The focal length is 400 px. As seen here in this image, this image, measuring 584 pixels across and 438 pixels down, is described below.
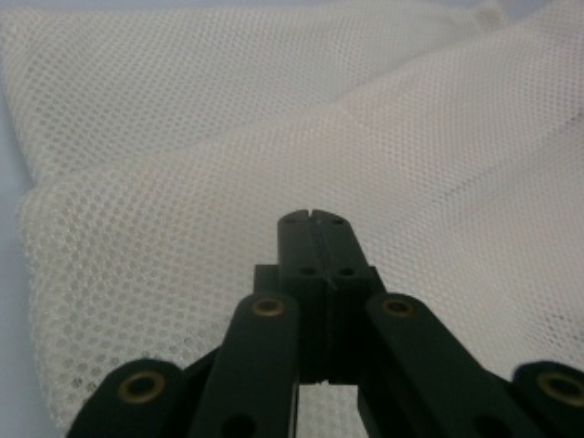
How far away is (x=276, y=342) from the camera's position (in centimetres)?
6.3

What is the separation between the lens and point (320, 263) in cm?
8.6

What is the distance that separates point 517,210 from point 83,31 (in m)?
0.270

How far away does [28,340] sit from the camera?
135 millimetres

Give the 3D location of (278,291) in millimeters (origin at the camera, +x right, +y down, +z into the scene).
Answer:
(-3, 15, 83)

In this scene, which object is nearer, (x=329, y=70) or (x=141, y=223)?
(x=141, y=223)

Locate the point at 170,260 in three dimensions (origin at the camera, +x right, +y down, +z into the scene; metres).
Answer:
(-0.049, 0.017, 0.157)

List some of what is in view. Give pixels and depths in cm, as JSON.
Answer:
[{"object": "bag", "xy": [159, 227], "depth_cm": 16.1}]

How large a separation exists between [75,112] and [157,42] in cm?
6.5

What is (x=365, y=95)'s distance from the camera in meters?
0.246

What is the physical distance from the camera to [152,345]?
0.115 meters

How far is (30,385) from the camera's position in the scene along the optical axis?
0.425 feet

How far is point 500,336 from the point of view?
0.206 m

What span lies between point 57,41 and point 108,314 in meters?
0.152

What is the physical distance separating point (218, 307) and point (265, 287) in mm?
70

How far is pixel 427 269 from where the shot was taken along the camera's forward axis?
0.676 feet

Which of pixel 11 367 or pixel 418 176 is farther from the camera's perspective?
pixel 418 176

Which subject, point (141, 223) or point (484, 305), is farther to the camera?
point (484, 305)
